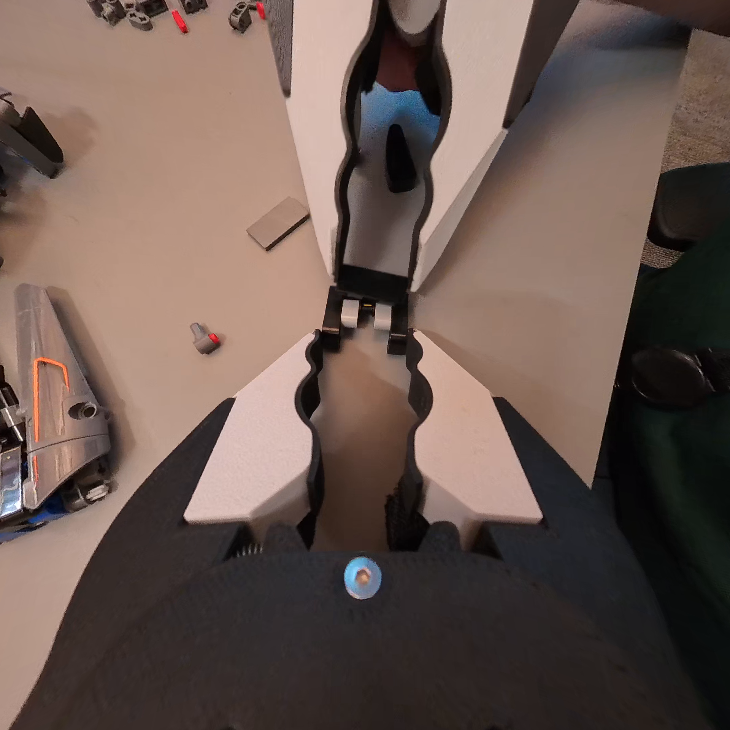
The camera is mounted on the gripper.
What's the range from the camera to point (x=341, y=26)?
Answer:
9.4 cm.
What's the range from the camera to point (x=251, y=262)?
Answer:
16.4 cm.
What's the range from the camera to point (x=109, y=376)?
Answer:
14.8 cm.
